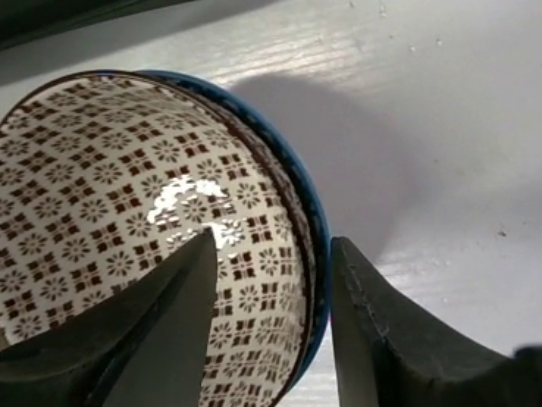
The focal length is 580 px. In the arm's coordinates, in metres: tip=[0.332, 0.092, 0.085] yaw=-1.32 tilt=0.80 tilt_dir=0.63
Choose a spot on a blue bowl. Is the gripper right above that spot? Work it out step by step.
Blue bowl: pixel (215, 93)
Where the gripper would land: (350, 199)
Gap right in the picture: about -0.022 m
Gap up in the picture: about 0.041 m
Picture right, in the arm's axes = (cos(yaw), sin(yaw)) = (cos(-1.32), sin(-1.32)) = (0.248, -0.969)
Picture up, in the arm's axes = (-sin(yaw), cos(yaw)) = (0.969, 0.248)
Move = gap right * picture right + gap up * picture up = -0.022 * (0.248, -0.969) + 0.041 * (0.969, 0.248) = (0.034, 0.031) m
Goal = tip + move = (0.332, 0.092) + (0.034, 0.031) = (0.366, 0.123) m
Length of the move = sqrt(0.034^2 + 0.031^2) = 0.046 m
Lined up (within 0.02 m)? 0.046 >= 0.02, so no
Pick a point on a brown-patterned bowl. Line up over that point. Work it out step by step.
Brown-patterned bowl: pixel (107, 166)
Where the gripper would land: (350, 199)
Gap right in the picture: about -0.080 m
Gap up in the picture: about 0.014 m
Picture right, in the arm's axes = (cos(yaw), sin(yaw)) = (cos(-1.32), sin(-1.32)) = (0.248, -0.969)
Picture up, in the arm's axes = (-sin(yaw), cos(yaw)) = (0.969, 0.248)
Move = gap right * picture right + gap up * picture up = -0.080 * (0.248, -0.969) + 0.014 * (0.969, 0.248) = (-0.006, 0.081) m
Goal = tip + move = (0.332, 0.092) + (-0.006, 0.081) = (0.326, 0.173) m
Length of the move = sqrt((-0.006)^2 + 0.081^2) = 0.081 m
Already lined up (within 0.02 m)? 0.081 >= 0.02, so no
